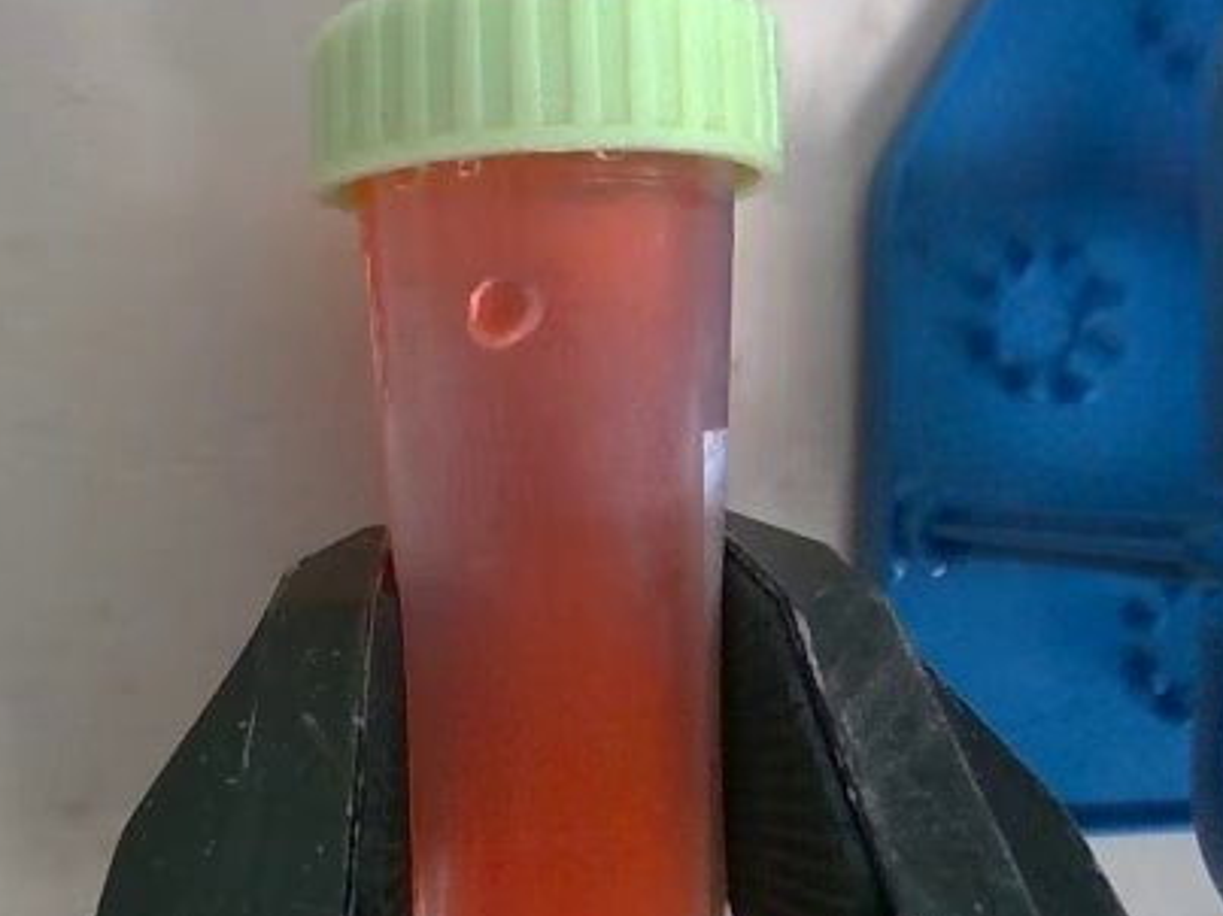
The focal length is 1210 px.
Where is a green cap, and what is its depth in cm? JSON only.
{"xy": [581, 56], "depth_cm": 7.4}
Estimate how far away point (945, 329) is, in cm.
12.0
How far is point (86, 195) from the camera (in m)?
0.104
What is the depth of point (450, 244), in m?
0.079
